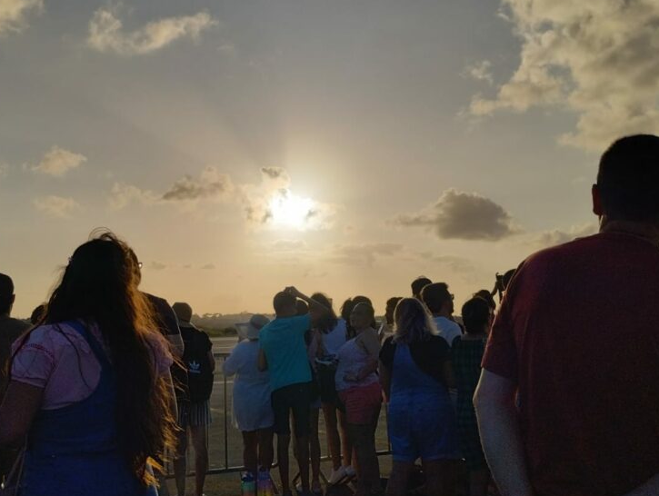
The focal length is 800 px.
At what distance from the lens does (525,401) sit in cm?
230

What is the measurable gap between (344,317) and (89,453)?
719cm

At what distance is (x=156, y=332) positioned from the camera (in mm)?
3451

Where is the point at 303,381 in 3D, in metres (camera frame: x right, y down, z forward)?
(-0.28, 1.41, 8.48)

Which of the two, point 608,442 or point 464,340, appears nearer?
point 608,442

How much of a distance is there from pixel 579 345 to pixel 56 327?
1.93 m

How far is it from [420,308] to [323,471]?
442 centimetres

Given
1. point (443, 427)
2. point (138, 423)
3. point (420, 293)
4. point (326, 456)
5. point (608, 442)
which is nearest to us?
point (608, 442)

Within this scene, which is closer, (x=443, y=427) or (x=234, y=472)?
(x=443, y=427)

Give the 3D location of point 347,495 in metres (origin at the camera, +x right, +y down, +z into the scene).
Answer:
(0.20, 2.84, 9.25)

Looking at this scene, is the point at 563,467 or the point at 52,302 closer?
the point at 563,467

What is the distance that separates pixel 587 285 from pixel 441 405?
16.0 ft

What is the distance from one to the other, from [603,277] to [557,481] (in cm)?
57

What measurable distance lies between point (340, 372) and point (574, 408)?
6.66 meters

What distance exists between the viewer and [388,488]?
22.9 feet

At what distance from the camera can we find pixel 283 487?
338 inches

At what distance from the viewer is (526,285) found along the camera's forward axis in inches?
91.7

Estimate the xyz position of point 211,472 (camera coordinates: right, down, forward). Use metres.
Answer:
(-1.51, 2.86, 10.15)

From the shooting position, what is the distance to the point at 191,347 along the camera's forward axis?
8198 mm

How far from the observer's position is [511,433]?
7.54 feet

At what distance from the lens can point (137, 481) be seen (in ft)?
10.2

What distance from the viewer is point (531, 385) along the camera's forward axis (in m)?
2.27

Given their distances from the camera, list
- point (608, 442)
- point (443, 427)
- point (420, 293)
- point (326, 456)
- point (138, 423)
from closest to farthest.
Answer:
point (608, 442) < point (138, 423) < point (443, 427) < point (420, 293) < point (326, 456)
